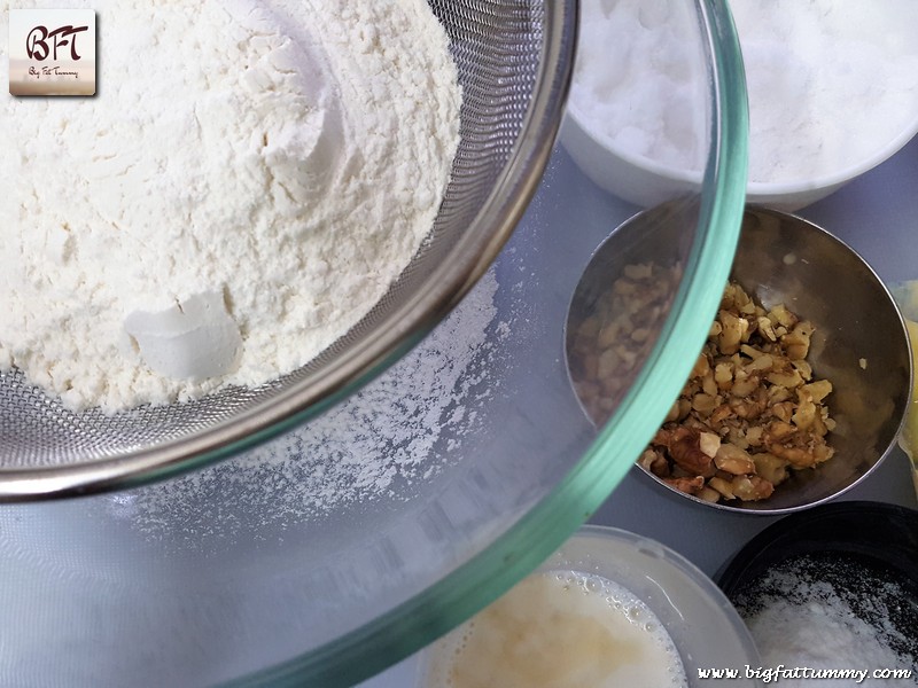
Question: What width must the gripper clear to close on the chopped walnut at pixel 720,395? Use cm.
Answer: 5.1 cm

